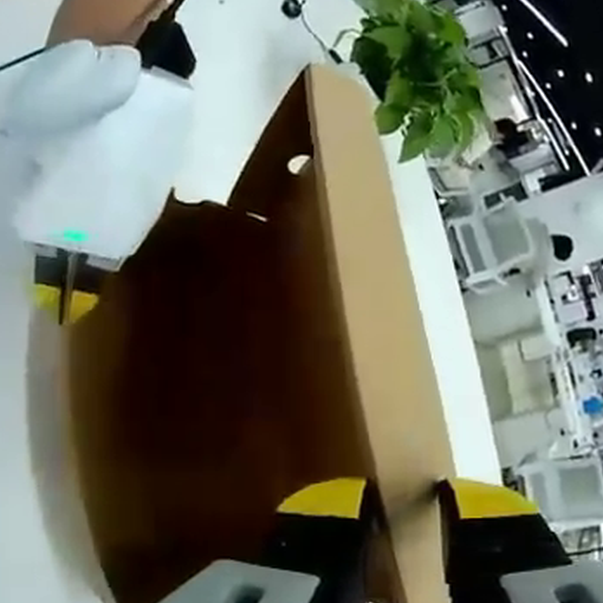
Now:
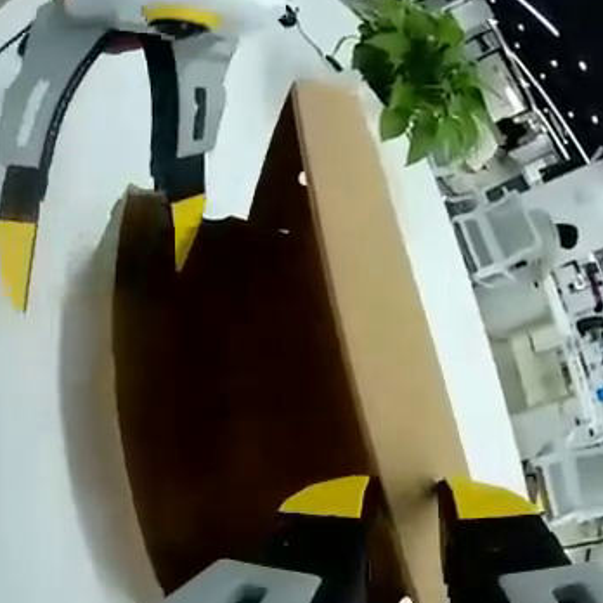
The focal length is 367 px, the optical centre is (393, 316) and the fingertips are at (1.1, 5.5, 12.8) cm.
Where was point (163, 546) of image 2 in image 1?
[128, 546]
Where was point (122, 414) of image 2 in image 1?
[88, 405]
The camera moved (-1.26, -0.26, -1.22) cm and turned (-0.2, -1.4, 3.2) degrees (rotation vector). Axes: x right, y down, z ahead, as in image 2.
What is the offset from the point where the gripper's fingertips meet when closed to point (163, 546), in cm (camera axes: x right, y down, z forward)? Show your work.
Same point in image 1: (128, 546)
Lens distortion: too large to triangulate
Depth by eye ≈ 18.8 cm
Right of the camera ≈ -16.8 cm
Down from the camera ≈ 16.8 cm
From the fingertips = (right, down, depth) - fingertips = (-16.8, 16.8, 18.8) - (1.1, 5.5, 12.8) = (-17.9, 11.3, 6.0) cm
Would the fingertips close on that exact spot? no
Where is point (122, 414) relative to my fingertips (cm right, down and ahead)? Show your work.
Same point in image 1: (88, 405)
Lens distortion: too large to triangulate
Depth by eye ≈ 20.5 cm
Right of the camera ≈ -19.7 cm
Down from the camera ≈ 7.1 cm
From the fingertips = (right, down, depth) - fingertips = (-19.7, 7.1, 20.5) - (1.1, 5.5, 12.8) = (-20.8, 1.6, 7.7) cm
Would the fingertips close on that exact spot? no
